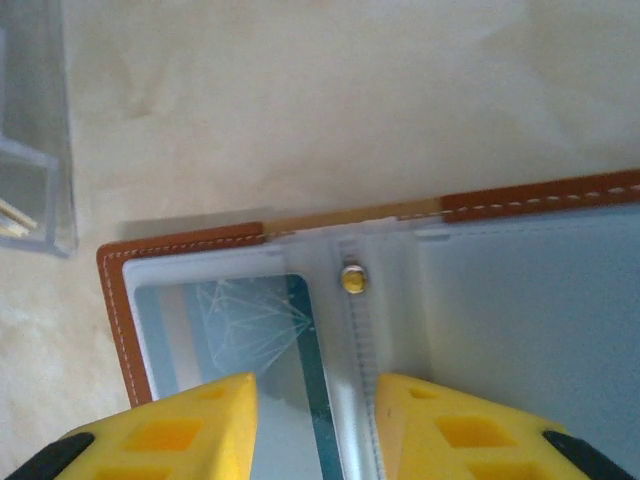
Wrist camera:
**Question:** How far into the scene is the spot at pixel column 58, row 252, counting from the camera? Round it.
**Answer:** 14 cm

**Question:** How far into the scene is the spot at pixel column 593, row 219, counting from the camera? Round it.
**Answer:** 7 cm

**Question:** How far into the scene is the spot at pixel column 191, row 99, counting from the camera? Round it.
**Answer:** 10 cm

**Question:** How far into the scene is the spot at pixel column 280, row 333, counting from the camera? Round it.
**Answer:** 10 cm

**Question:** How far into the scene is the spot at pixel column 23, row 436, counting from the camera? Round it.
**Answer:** 18 cm

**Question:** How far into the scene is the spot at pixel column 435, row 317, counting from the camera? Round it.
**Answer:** 9 cm

